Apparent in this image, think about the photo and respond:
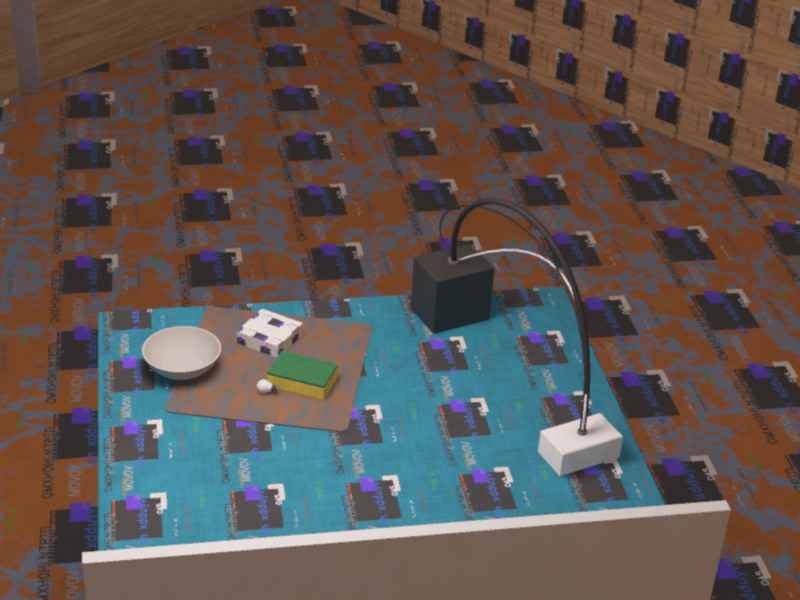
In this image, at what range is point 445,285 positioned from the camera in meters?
2.636

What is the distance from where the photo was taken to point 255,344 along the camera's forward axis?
8.560 ft

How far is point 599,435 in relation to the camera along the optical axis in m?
2.392

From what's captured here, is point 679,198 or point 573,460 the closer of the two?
point 573,460

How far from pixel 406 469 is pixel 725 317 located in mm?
2297

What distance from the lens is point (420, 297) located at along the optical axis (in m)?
2.700

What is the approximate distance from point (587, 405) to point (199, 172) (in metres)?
2.889

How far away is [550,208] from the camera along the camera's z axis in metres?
4.935

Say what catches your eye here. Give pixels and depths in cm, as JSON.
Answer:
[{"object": "bowl", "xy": [181, 352], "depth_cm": 259.0}]

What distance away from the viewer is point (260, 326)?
2630 mm

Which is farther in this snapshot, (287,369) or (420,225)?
(420,225)

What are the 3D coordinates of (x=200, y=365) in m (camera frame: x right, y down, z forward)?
(-0.347, 0.114, 2.565)

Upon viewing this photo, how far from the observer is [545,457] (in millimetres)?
2403

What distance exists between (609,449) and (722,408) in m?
1.760

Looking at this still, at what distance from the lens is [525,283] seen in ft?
14.914

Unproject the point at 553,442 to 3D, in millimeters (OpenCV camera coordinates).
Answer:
(247, 229, 2372)

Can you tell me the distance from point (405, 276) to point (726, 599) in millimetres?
1531

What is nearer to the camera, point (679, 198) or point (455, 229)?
point (455, 229)
